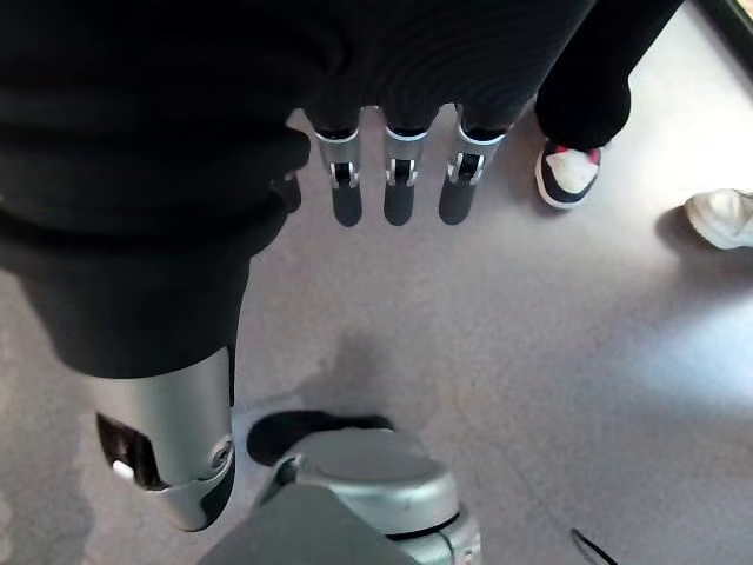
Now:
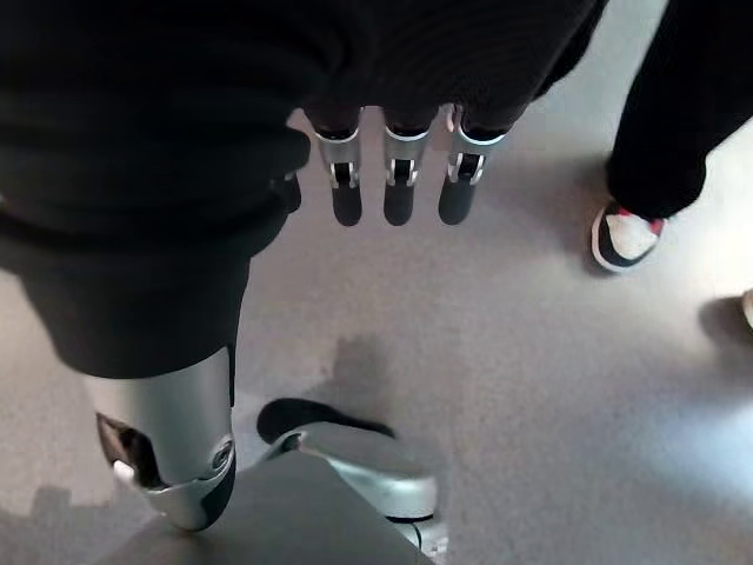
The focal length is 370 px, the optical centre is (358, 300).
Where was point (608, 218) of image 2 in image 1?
[548, 159]
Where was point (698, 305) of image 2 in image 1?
[649, 223]
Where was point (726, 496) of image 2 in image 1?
[717, 395]
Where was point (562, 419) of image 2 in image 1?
[549, 362]
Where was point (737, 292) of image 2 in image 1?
[681, 202]
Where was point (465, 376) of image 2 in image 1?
[448, 345]
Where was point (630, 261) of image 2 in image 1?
[577, 196]
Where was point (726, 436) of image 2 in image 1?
[704, 338]
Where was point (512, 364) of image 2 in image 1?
[490, 322]
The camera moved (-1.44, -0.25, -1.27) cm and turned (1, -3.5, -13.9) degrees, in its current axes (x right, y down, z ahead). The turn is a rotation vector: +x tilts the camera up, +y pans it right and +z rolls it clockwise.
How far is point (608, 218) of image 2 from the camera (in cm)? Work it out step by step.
In image 1: (548, 159)
Lens distortion: small
Without the rotation = (548, 159) rotated by (-1, 3.5, 13.9) degrees = (605, 215)
Disparity in x = 605 - 608 = -3 px, too small to triangulate
Depth by eye ~ 64.2 cm
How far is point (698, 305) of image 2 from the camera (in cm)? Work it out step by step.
In image 1: (649, 223)
Lens distortion: small
Without the rotation = (649, 223) rotated by (-1, 3.5, 13.9) degrees = (697, 304)
Disparity in x = 697 - 698 = -1 px, too small to triangulate
Depth by eye ~ 66.1 cm
